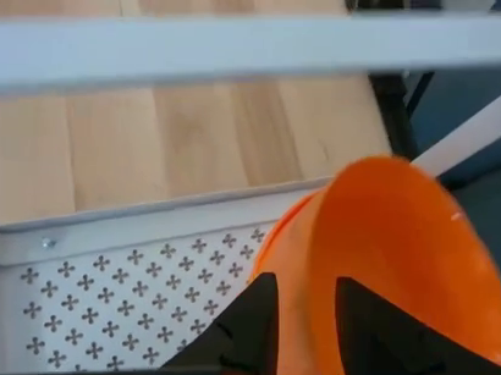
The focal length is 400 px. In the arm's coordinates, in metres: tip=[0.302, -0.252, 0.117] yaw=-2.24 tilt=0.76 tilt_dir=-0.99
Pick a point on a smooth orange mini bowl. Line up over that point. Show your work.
Smooth orange mini bowl: pixel (395, 275)
Going straight down, the gripper lands at: (239, 329)
Error right in the image ≈ 0.064 m
Error up in the image ≈ 0.022 m
Image right, in the arm's axes = (cos(yaw), sin(yaw)) = (cos(-2.24), sin(-2.24)) = (-0.620, -0.784)
Image up, in the arm's axes = (-sin(yaw), cos(yaw)) = (0.784, -0.620)
Move = error right * image right + error up * image up = 0.064 * (-0.620, -0.784) + 0.022 * (0.784, -0.620) = (-0.022, -0.064) m
Target = tip + move = (0.302, -0.252) + (-0.022, -0.064) = (0.280, -0.316) m
Distance to move = sqrt((-0.022)^2 + (-0.064)^2) = 0.068 m
Lined up before the move (within 0.02 m)? 0.068 >= 0.02, so no
